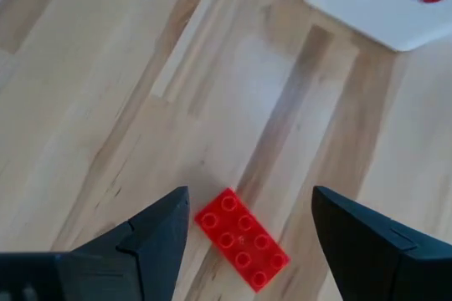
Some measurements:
Taken left-right from the claw, the red-block tray @ [390, 21] is located 4.3 inches to the right.
The Euclidean distance from the gripper fingertips to the red block @ [241, 238] is 2.9 inches.
Along the gripper's pointing direction, the red-block tray @ [390, 21] lies ahead of the fingertips by 4.8 inches.
